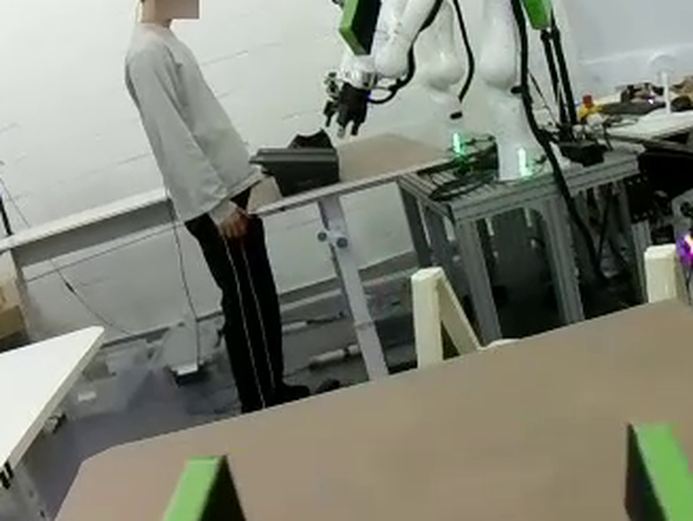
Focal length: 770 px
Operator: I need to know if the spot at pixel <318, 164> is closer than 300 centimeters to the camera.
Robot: yes
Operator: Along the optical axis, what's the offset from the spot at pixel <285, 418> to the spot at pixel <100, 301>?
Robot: approx. 318 centimeters
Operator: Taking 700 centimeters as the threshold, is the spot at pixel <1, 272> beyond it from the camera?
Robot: no
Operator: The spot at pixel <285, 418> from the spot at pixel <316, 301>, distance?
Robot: approx. 328 centimeters
